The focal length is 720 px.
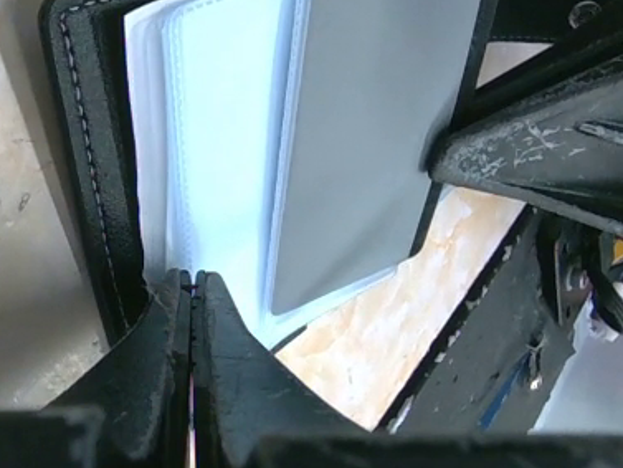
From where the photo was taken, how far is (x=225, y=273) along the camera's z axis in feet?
0.514

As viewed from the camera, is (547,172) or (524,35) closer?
(547,172)

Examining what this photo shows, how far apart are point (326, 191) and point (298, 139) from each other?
0.019 m

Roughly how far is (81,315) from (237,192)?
0.131 feet

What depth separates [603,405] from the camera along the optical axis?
1.695 ft

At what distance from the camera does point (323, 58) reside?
0.143 m

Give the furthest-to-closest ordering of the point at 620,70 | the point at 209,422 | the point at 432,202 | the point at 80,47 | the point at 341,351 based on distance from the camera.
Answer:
1. the point at 341,351
2. the point at 432,202
3. the point at 620,70
4. the point at 80,47
5. the point at 209,422

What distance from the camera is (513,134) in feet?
0.588

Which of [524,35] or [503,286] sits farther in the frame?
[503,286]

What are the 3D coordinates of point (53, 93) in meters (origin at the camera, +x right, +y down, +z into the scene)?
(-0.044, -0.024, 0.114)

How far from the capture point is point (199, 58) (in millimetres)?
124

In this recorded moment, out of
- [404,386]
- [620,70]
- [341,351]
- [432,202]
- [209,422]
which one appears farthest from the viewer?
[404,386]

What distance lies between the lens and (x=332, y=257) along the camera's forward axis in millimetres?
181

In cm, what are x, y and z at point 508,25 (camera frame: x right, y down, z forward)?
(6.1, -6.6, 23.5)

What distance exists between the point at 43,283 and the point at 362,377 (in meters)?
0.135

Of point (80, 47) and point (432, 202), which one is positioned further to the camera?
point (432, 202)

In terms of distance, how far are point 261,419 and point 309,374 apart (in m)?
0.135

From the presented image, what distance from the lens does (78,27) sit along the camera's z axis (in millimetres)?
111

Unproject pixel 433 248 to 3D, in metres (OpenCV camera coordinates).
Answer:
(0.042, 0.005, 0.264)

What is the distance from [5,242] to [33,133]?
0.020 m

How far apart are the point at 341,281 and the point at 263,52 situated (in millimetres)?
76

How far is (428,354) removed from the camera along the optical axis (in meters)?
0.283

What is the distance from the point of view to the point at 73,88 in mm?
114
